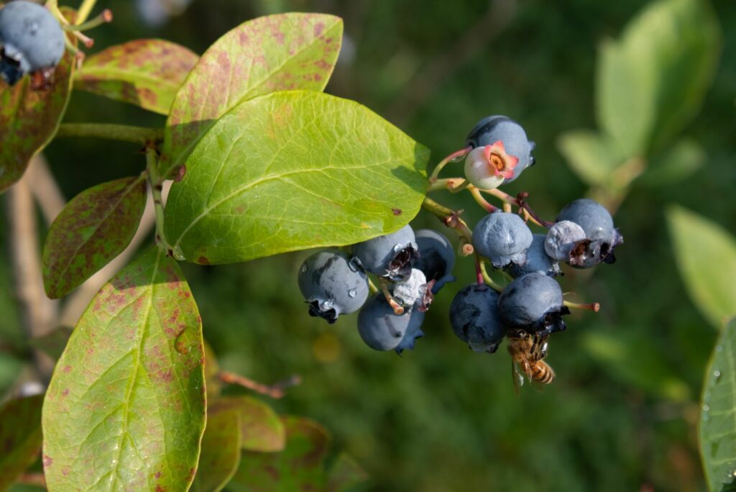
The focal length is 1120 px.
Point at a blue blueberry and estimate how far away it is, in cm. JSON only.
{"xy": [532, 304], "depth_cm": 22.6}
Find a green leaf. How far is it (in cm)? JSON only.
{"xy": [294, 179], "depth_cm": 21.9}
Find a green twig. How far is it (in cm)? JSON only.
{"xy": [112, 131], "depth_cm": 24.7}
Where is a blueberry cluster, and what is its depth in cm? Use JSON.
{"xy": [491, 246], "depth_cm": 22.9}
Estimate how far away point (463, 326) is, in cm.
23.8
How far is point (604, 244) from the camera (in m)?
0.24
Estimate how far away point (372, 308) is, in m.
0.25
